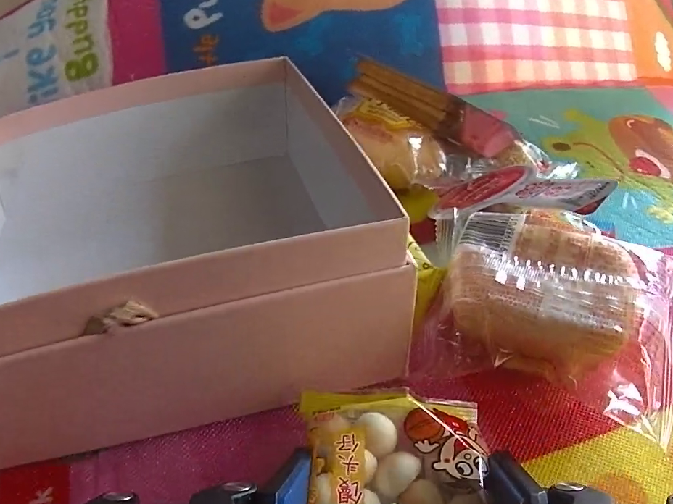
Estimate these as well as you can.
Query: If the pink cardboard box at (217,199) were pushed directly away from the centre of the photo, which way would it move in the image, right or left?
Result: left
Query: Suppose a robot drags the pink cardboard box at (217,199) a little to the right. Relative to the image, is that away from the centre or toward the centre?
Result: toward the centre
